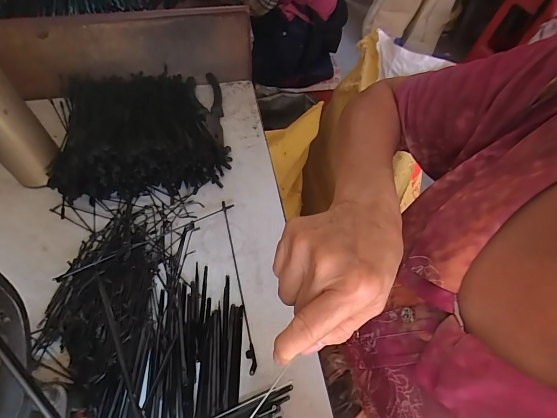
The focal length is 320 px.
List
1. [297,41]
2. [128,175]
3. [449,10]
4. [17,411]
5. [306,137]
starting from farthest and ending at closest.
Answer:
[449,10] → [297,41] → [306,137] → [128,175] → [17,411]

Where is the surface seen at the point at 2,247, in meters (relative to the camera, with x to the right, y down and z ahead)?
(-0.319, 0.044, 0.368)

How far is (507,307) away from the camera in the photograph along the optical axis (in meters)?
0.194

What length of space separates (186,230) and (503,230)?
316mm

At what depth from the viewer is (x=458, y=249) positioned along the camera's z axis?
0.743ft

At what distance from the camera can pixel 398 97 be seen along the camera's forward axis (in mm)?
325

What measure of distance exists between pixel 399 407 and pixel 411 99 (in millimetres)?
273

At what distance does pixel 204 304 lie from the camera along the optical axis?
0.338 m

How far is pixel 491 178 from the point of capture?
23.0 cm

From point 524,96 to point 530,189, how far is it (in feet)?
0.253

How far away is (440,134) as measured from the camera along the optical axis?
296 mm

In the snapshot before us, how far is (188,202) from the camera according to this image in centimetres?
41.4

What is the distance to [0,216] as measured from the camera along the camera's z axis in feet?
1.293

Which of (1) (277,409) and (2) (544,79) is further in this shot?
(1) (277,409)

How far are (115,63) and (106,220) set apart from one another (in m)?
0.270

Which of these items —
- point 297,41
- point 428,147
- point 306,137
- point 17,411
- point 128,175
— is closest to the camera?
point 17,411

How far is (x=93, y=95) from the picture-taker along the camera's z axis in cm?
44.8

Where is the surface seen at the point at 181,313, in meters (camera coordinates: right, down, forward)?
(-0.100, 0.108, 0.328)

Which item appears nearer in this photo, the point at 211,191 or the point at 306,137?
the point at 211,191

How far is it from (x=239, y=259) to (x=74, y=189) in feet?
0.701

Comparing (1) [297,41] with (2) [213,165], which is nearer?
(2) [213,165]

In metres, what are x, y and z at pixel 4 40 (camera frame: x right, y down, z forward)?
(-0.388, -0.238, 0.450)

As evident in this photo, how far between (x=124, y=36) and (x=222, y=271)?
388mm
